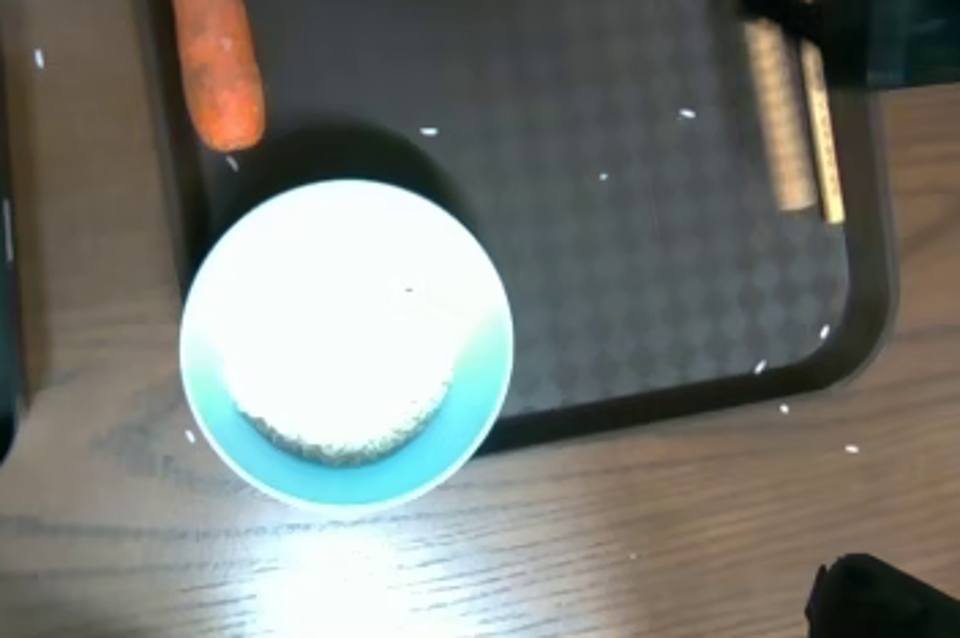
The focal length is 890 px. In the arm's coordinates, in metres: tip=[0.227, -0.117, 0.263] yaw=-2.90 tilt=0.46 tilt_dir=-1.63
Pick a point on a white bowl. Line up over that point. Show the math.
White bowl: at (345, 342)
Spot straight below the gripper: (293, 362)
Error right in the picture ≈ 0.020 m
Error up in the picture ≈ 0.007 m
Picture right, in the arm's axes = (cos(yaw), sin(yaw)) = (cos(-2.90), sin(-2.90)) = (-0.971, -0.239)
Picture up, in the arm's axes = (-sin(yaw), cos(yaw)) = (0.239, -0.971)
Move = error right * picture right + error up * picture up = 0.020 * (-0.971, -0.239) + 0.007 * (0.239, -0.971) = (-0.018, -0.012) m
Target = tip + move = (0.227, -0.117) + (-0.018, -0.012) = (0.209, -0.129) m
Distance to move = sqrt((-0.018)^2 + (-0.012)^2) = 0.022 m
Lined up to begin with (within 0.02 m)? 0.022 >= 0.02, so no
